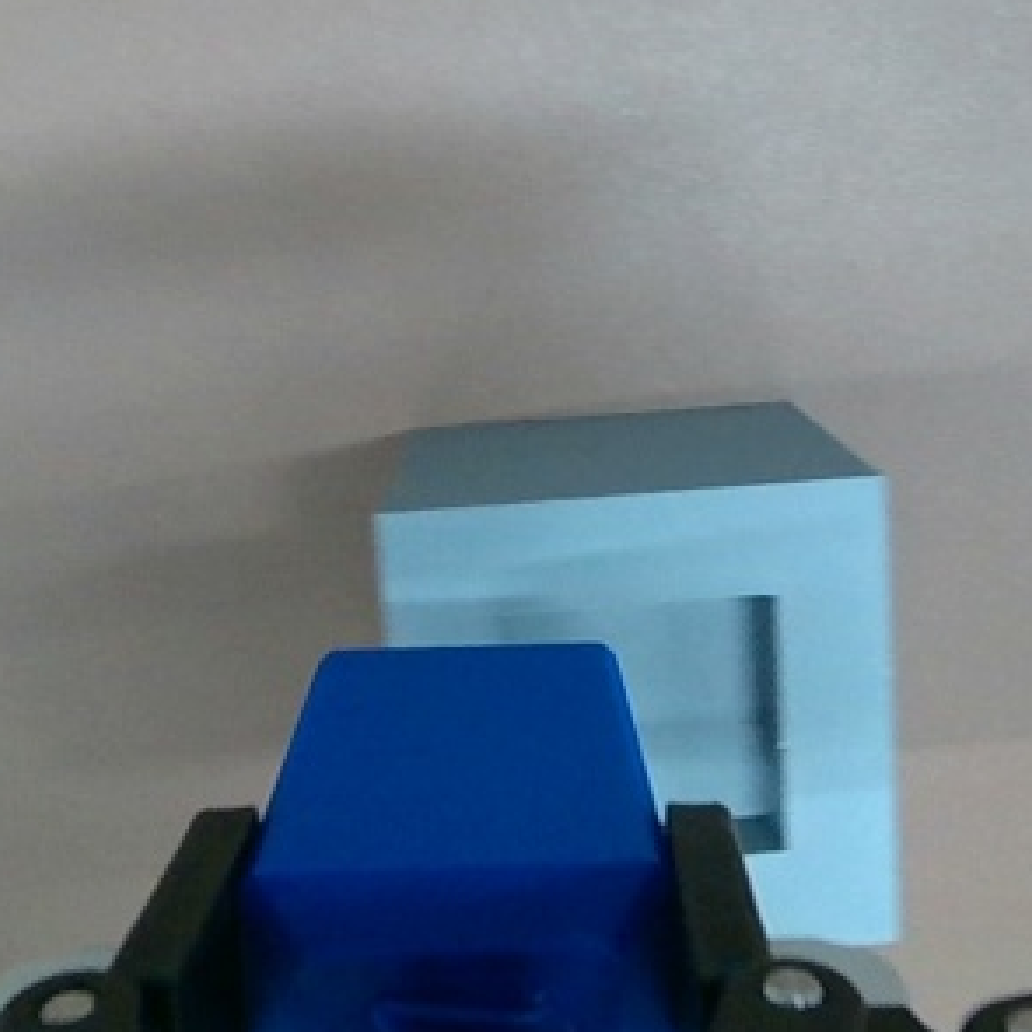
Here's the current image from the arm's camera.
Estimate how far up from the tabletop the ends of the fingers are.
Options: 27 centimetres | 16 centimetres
16 centimetres
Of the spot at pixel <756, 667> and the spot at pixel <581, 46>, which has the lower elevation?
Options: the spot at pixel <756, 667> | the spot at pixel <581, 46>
the spot at pixel <581, 46>
